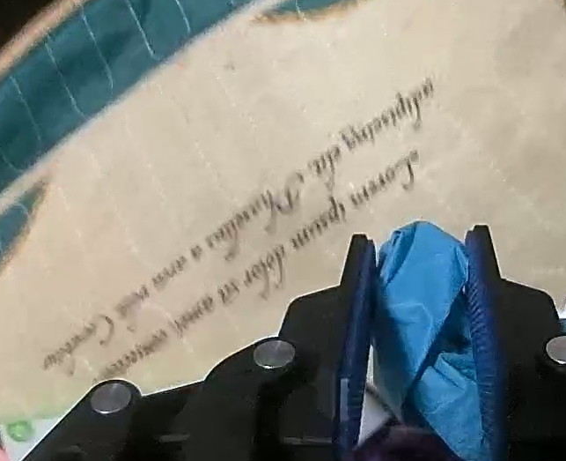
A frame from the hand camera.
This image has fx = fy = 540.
farther of the spot at (492, 117) and the spot at (485, 327):
spot at (492, 117)
distance from camera to the spot at (302, 422) (cm):
7.4
lens-to-spot at (168, 207) distance (cm):
18.1
measured depth of the spot at (187, 174) (cm):
18.1
the spot at (104, 398) camera distance (cm):
7.7
depth at the spot at (57, 379) (cm):
18.2
